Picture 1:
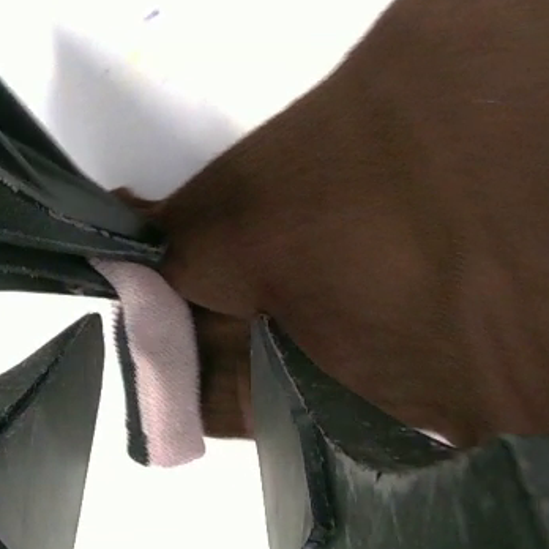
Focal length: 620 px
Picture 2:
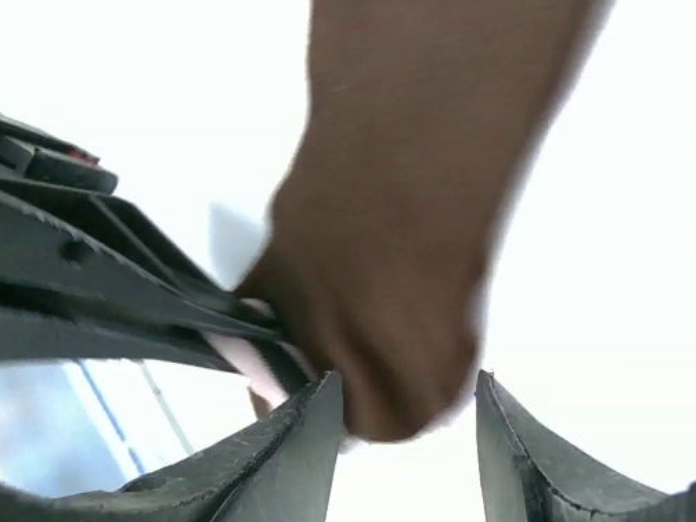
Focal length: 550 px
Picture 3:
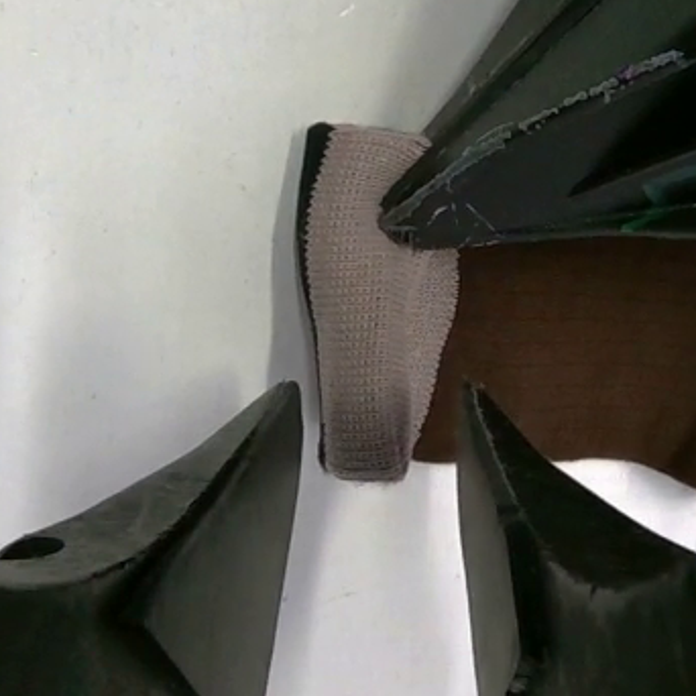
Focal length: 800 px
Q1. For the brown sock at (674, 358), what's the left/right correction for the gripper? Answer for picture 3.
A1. right by 77 millimeters

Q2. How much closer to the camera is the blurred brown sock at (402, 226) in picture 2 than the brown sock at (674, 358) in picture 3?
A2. 45 millimeters

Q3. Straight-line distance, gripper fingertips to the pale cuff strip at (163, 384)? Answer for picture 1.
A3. 24 millimeters

